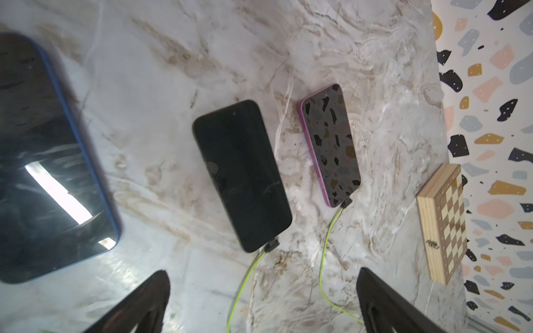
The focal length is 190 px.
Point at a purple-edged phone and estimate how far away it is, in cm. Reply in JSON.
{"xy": [322, 113], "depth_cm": 23.2}
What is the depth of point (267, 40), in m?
0.200
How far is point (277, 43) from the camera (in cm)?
20.5
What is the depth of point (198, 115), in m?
0.176
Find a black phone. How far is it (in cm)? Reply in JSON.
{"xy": [230, 131], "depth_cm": 18.4}
